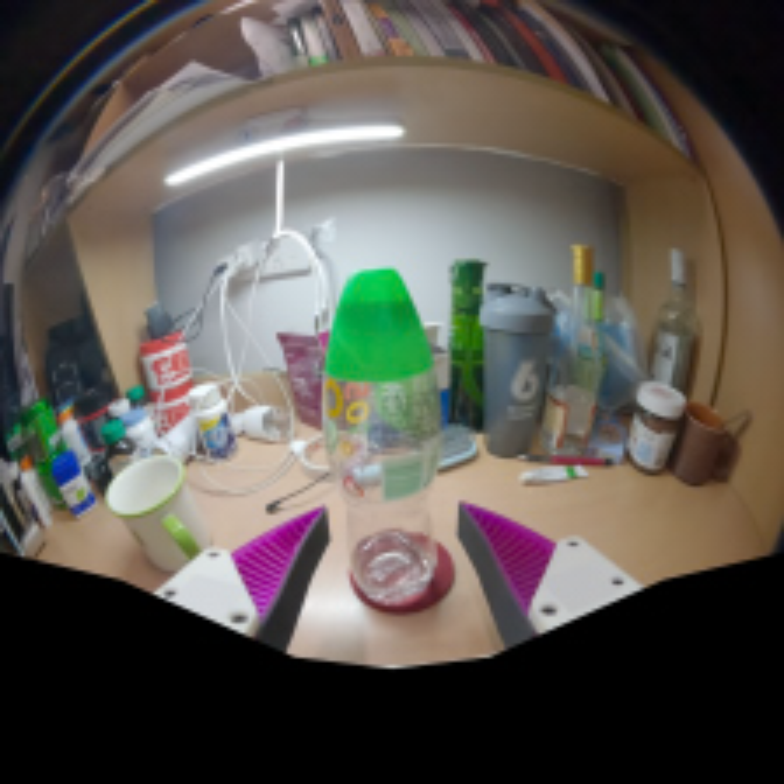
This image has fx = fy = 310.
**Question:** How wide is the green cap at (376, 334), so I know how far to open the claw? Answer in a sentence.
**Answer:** Edge to edge, the green cap at (376, 334) spans 39 mm.

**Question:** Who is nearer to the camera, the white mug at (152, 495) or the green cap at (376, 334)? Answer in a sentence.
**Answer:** Comparing the white mug at (152, 495) with the green cap at (376, 334), the nearer to the camera is the green cap.

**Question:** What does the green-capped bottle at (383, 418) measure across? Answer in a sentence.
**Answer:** The span of the green-capped bottle at (383, 418) from edge to edge is 55 mm.

